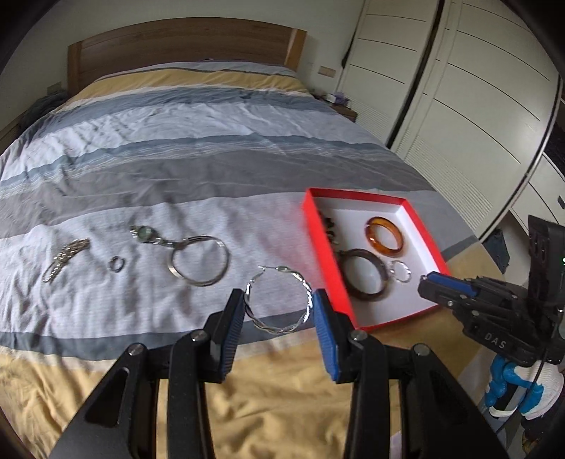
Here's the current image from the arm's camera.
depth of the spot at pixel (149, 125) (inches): 18
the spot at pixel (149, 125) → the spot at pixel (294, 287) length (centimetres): 57
